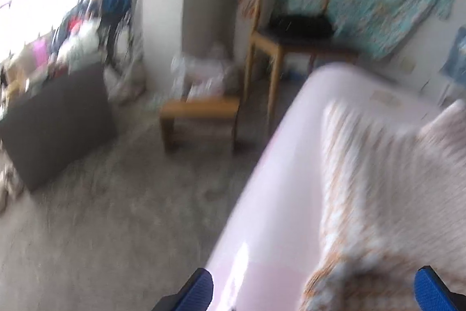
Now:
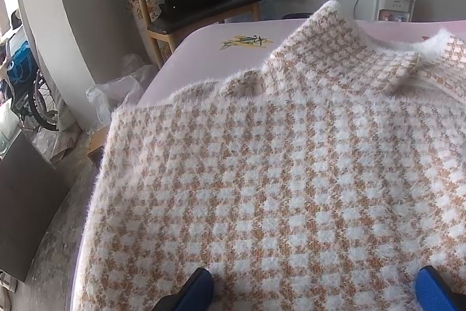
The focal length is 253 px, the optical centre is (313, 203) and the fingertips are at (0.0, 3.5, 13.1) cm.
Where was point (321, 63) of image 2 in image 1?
[452, 146]
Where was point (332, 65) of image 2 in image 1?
[456, 149]
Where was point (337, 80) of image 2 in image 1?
[459, 160]
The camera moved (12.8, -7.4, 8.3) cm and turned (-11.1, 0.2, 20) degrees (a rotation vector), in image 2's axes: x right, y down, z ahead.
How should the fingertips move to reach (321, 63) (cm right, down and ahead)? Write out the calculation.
Same point in image 1: (452, 146)
Lens distortion: too large to triangulate
Depth by eye ≈ 17.3 cm
Right of the camera ≈ 0.7 cm
Down from the camera ≈ -10.7 cm
Offset = (right, down, depth) - fingertips = (0.7, -10.7, 17.3) - (0.0, 3.5, 13.1) = (0.7, -14.2, 4.2) cm
Between the fingers? no
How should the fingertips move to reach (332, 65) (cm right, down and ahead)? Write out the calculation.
Same point in image 1: (456, 149)
Lens distortion: too large to triangulate
Depth by eye ≈ 17.5 cm
Right of the camera ≈ 1.5 cm
Down from the camera ≈ -10.6 cm
Offset = (right, down, depth) - fingertips = (1.5, -10.6, 17.5) - (0.0, 3.5, 13.1) = (1.5, -14.1, 4.4) cm
Between the fingers? no
